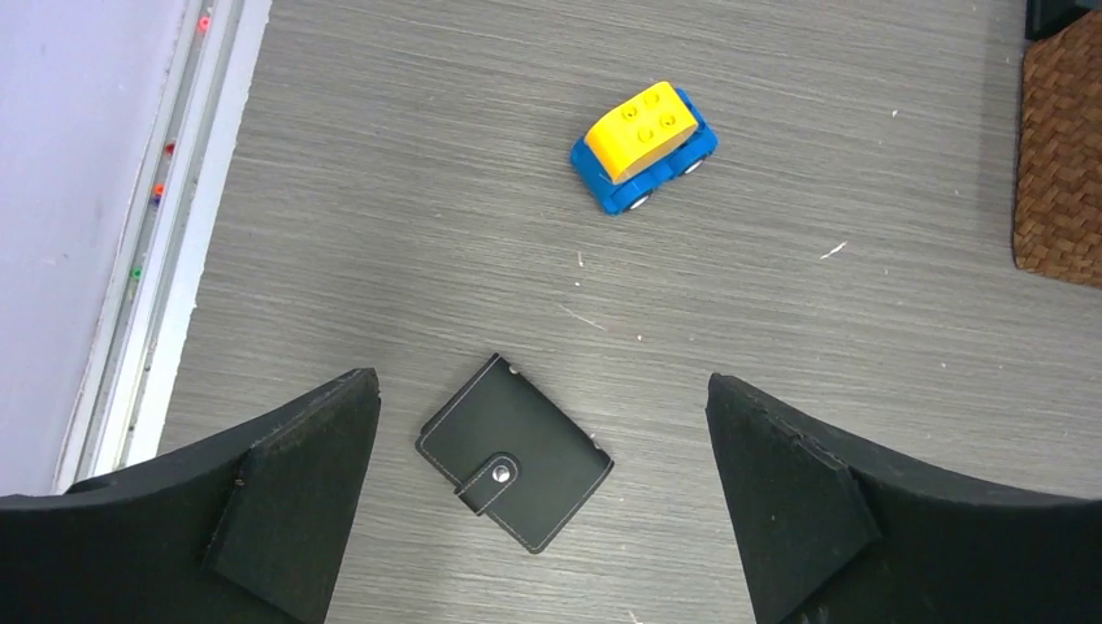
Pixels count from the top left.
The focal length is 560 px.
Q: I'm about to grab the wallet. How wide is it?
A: 105 millimetres
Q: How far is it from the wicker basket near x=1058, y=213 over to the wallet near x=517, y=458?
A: 414 millimetres
